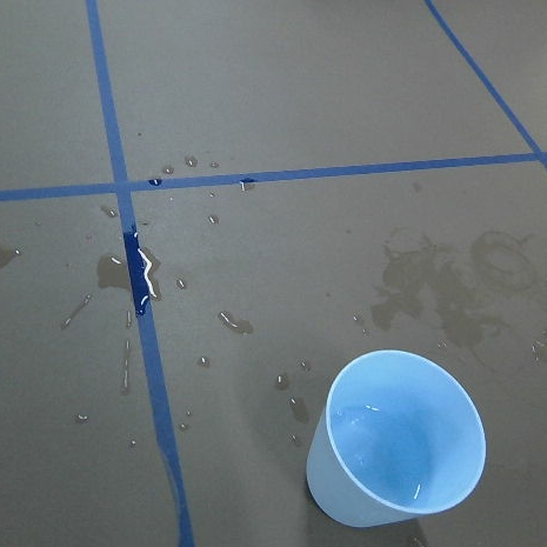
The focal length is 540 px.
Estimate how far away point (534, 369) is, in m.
0.384
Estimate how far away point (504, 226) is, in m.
0.464
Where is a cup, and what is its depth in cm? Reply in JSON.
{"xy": [398, 447], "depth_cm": 31.1}
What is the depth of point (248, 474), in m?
0.303
